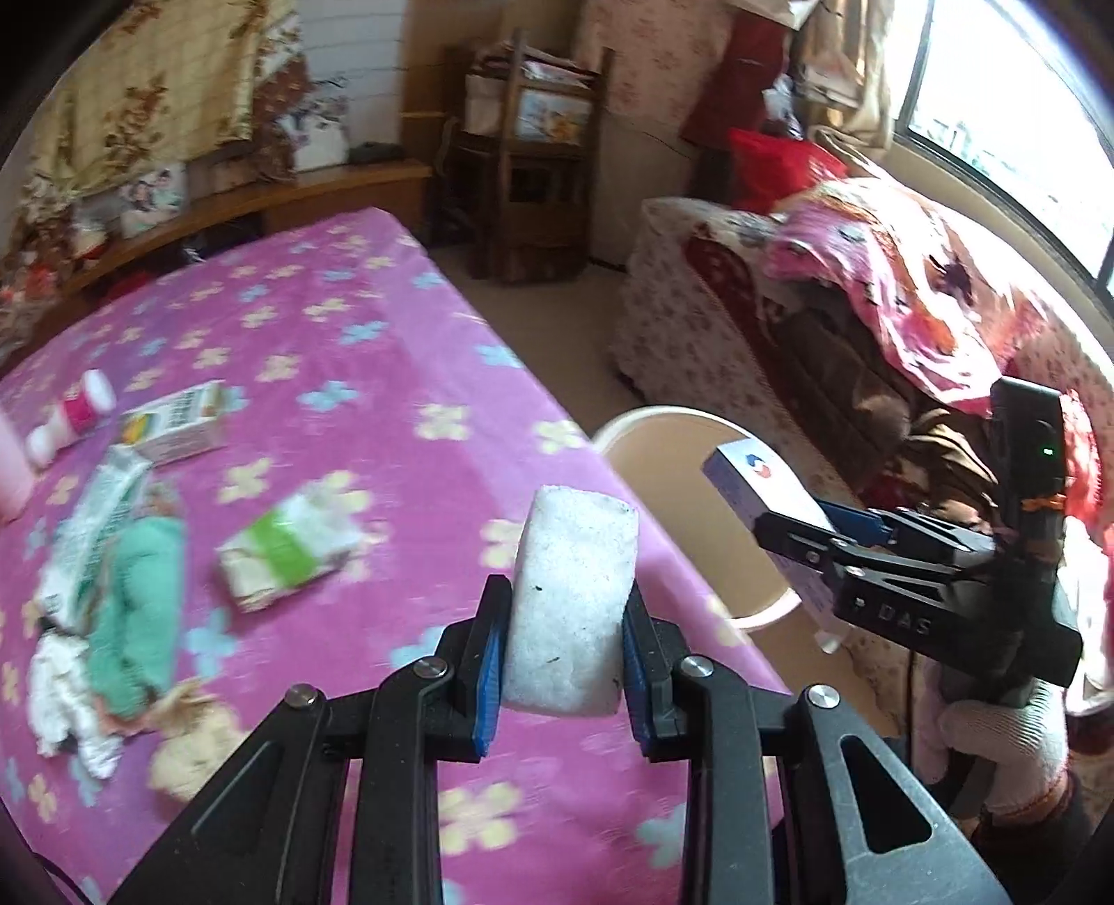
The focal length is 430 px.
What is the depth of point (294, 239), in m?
0.488
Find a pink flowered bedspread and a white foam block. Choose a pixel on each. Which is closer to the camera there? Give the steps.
Pink flowered bedspread: pixel (363, 390), depth ≈ 29.8 cm
White foam block: pixel (575, 599), depth ≈ 9.8 cm
Comparison: 9.8 < 29.8
Answer: white foam block
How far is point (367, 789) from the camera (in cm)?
4.7
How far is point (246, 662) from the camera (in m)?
0.162
